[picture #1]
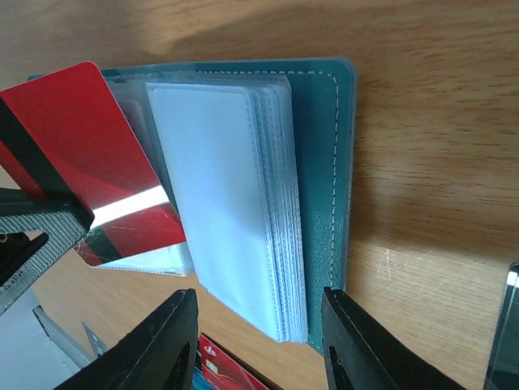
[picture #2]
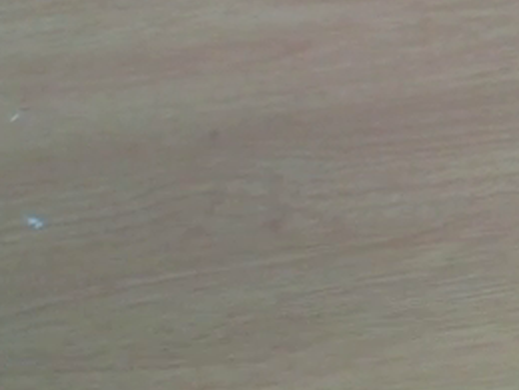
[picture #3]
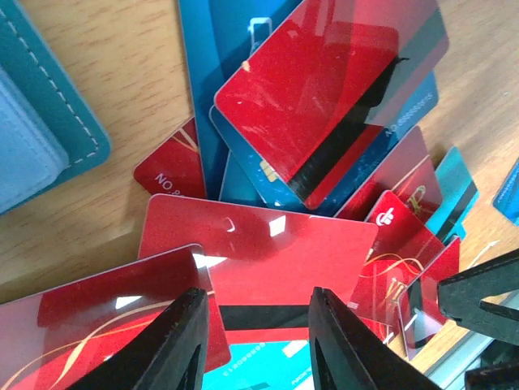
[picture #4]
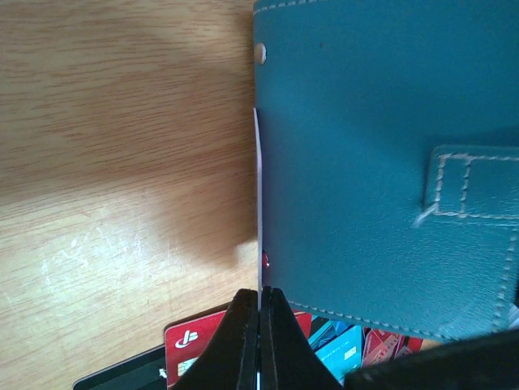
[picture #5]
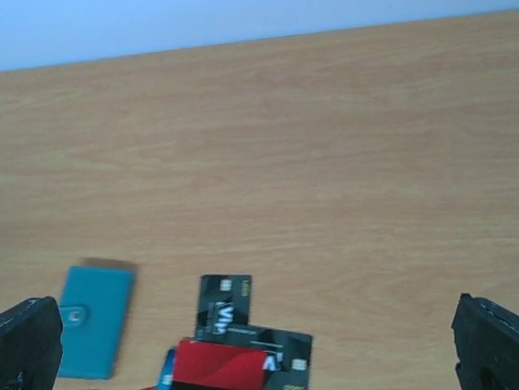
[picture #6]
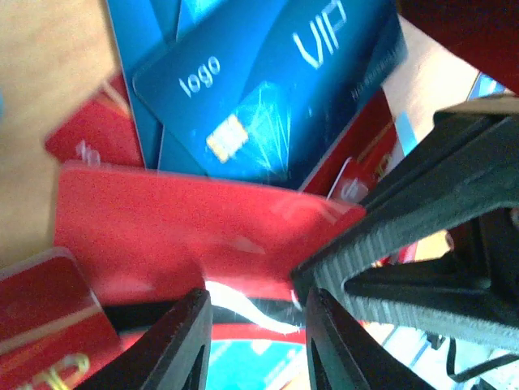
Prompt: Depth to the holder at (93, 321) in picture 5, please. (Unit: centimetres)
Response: I'd say 43.0 centimetres.

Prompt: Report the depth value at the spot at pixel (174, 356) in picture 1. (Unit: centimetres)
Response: I'd estimate 7.8 centimetres.

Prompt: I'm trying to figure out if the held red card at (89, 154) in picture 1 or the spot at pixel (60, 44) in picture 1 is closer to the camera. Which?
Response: The held red card at (89, 154) in picture 1 is nearer the lens.

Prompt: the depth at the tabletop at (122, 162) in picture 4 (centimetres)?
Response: 10.3 centimetres or so.

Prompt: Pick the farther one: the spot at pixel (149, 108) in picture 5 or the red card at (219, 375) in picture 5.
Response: The spot at pixel (149, 108) in picture 5 is deeper.

